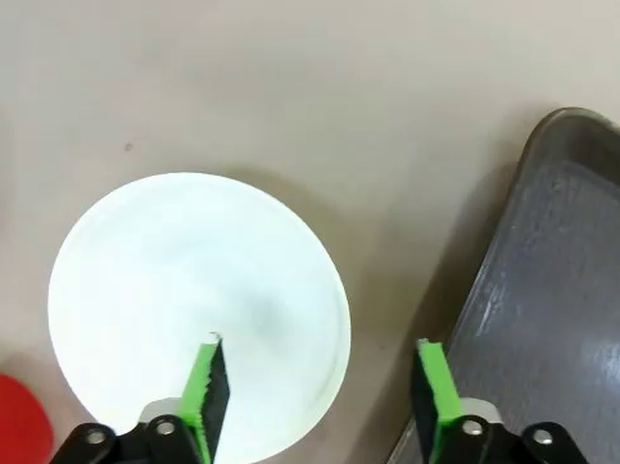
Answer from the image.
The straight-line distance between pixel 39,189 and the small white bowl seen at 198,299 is 96 mm.
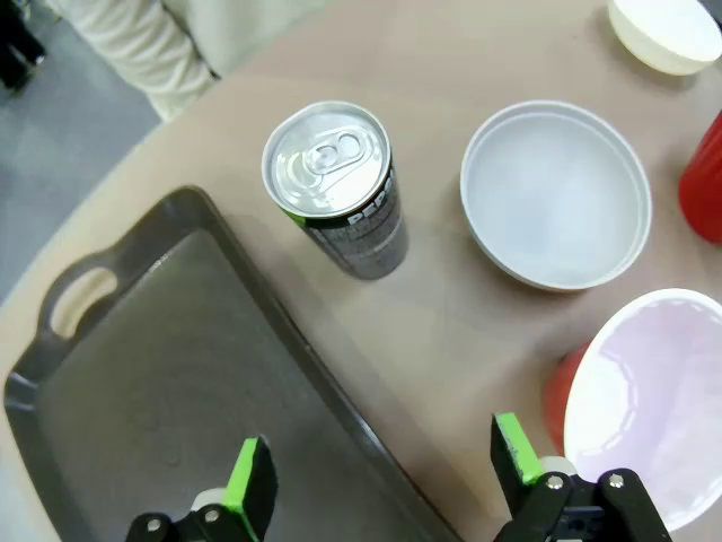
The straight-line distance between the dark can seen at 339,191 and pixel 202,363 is 172 mm.
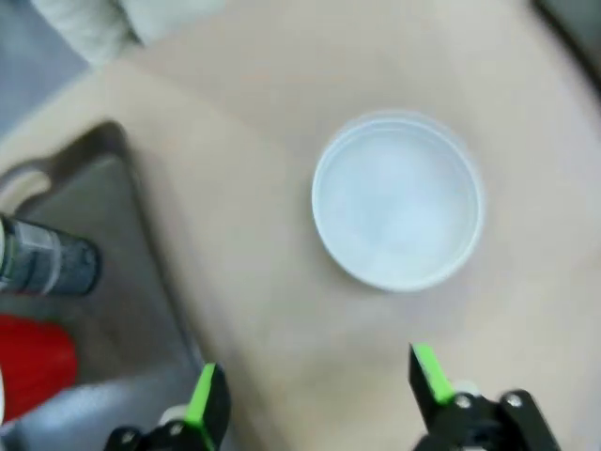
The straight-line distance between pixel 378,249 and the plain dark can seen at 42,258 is 226 mm.
